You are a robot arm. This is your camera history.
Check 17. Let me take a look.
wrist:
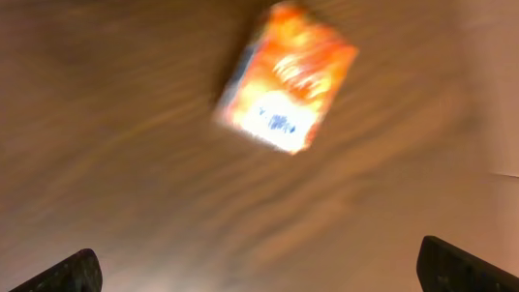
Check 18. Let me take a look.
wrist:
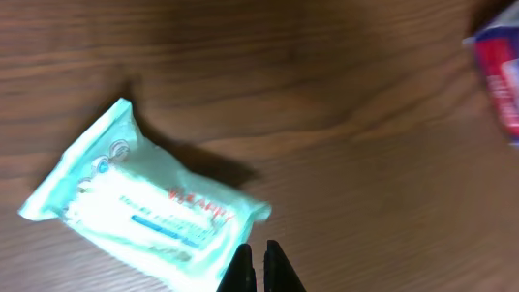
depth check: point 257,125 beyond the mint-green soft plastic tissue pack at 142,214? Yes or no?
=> Yes.
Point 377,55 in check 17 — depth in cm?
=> Somewhere near 23.7 cm.
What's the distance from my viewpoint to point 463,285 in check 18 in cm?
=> 29.6 cm or so.
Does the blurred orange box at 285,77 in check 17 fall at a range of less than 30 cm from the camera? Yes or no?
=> Yes.
